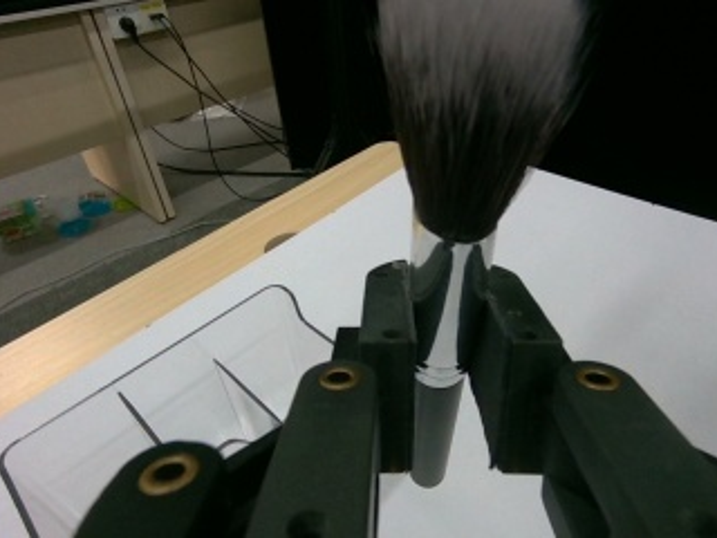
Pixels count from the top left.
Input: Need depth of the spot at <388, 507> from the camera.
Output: The spot at <388, 507> sits about 25.9 cm away.
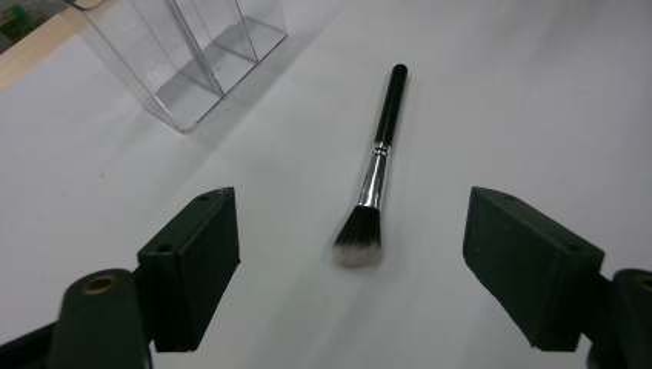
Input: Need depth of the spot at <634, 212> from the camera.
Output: The spot at <634, 212> sits about 18.5 cm away.
